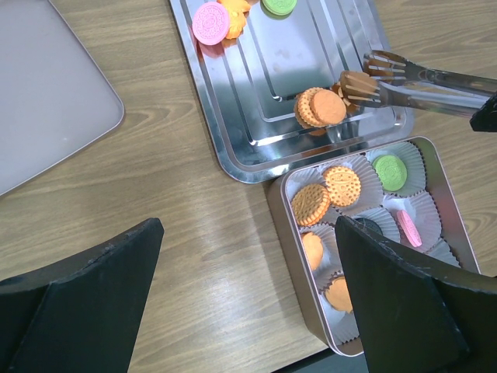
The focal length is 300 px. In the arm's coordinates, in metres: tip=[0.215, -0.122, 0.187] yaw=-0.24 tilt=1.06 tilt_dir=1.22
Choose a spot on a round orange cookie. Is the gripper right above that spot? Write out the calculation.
Round orange cookie: pixel (342, 180)
Spot straight below the gripper: (215, 233)
Gap right in the picture ≈ 0.145 m
Gap up in the picture ≈ 0.060 m
Picture right, in the arm's axes = (cos(yaw), sin(yaw)) = (cos(-0.24), sin(-0.24)) = (0.971, -0.238)
Picture up, in the arm's axes = (-sin(yaw), cos(yaw)) = (0.238, 0.971)
Move = gap right × picture right + gap up × picture up = 0.145 × (0.971, -0.238) + 0.060 × (0.238, 0.971) = (0.155, 0.024) m
New position = tip + move = (0.215, -0.122) + (0.155, 0.024) = (0.370, -0.098) m
Length of the move = √(0.155² + 0.024²) = 0.157 m
Lined up (within 0.02 m)? 0.157 ≥ 0.02, so no
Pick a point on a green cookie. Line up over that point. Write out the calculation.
Green cookie: pixel (390, 169)
Spot straight below the gripper: (215, 233)
Gap right in the picture ≈ 0.213 m
Gap up in the picture ≈ 0.078 m
Picture right, in the arm's axes = (cos(yaw), sin(yaw)) = (cos(-0.24), sin(-0.24)) = (0.971, -0.238)
Picture up, in the arm's axes = (-sin(yaw), cos(yaw)) = (0.238, 0.971)
Move = gap right × picture right + gap up × picture up = 0.213 × (0.971, -0.238) + 0.078 × (0.238, 0.971) = (0.225, 0.025) m
New position = tip + move = (0.215, -0.122) + (0.225, 0.025) = (0.440, -0.097) m
Length of the move = √(0.225² + 0.025²) = 0.226 m
Lined up to begin with (within 0.02 m)? 0.226 ≥ 0.02, so no
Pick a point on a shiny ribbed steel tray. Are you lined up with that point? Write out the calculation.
Shiny ribbed steel tray: pixel (282, 57)
Spot straight below the gripper: (215, 233)
Gap right in the picture ≈ 0.078 m
Gap up in the picture ≈ 0.214 m
Picture right, in the arm's axes = (cos(yaw), sin(yaw)) = (cos(-0.24), sin(-0.24)) = (0.971, -0.238)
Picture up, in the arm's axes = (-sin(yaw), cos(yaw)) = (0.238, 0.971)
Move = gap right × picture right + gap up × picture up = 0.078 × (0.971, -0.238) + 0.214 × (0.238, 0.971) = (0.127, 0.189) m
New position = tip + move = (0.215, -0.122) + (0.127, 0.189) = (0.342, 0.067) m
Length of the move = √(0.127² + 0.189²) = 0.228 m
Lined up (within 0.02 m)? 0.228 ≥ 0.02, so no
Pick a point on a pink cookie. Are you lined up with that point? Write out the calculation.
Pink cookie: pixel (211, 19)
Spot straight below the gripper: (215, 233)
Gap right in the picture ≈ -0.010 m
Gap up in the picture ≈ 0.236 m
Picture right, in the arm's axes = (cos(yaw), sin(yaw)) = (cos(-0.24), sin(-0.24)) = (0.971, -0.238)
Picture up, in the arm's axes = (-sin(yaw), cos(yaw)) = (0.238, 0.971)
Move = gap right × picture right + gap up × picture up = -0.010 × (0.971, -0.238) + 0.236 × (0.238, 0.971) = (0.046, 0.232) m
New position = tip + move = (0.215, -0.122) + (0.046, 0.232) = (0.261, 0.110) m
Length of the move = √(0.046² + 0.232²) = 0.237 m
Lined up (within 0.02 m)? 0.237 ≥ 0.02, so no
